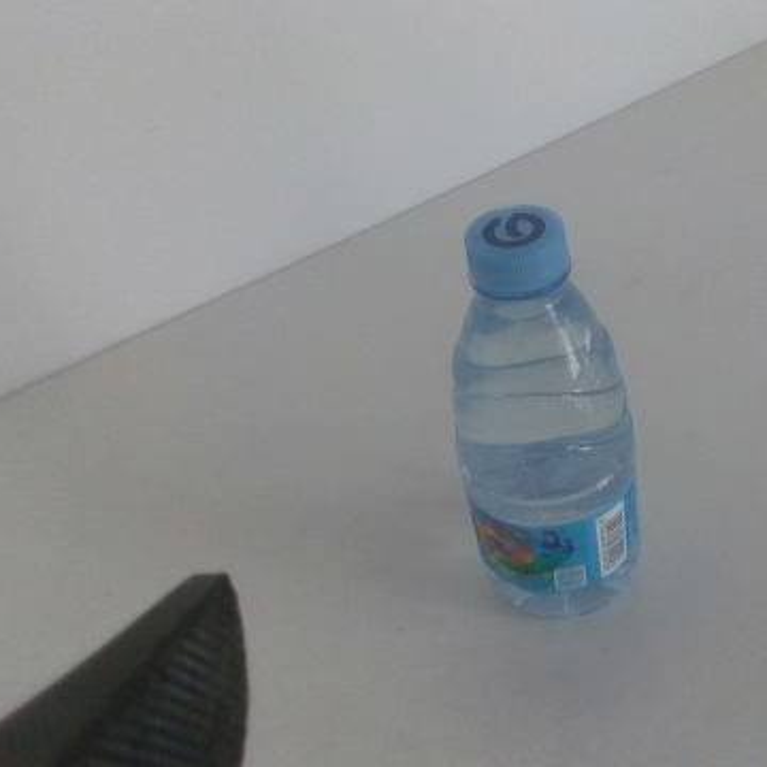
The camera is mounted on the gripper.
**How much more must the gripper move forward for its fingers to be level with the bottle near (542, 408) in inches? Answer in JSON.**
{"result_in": 7.7}

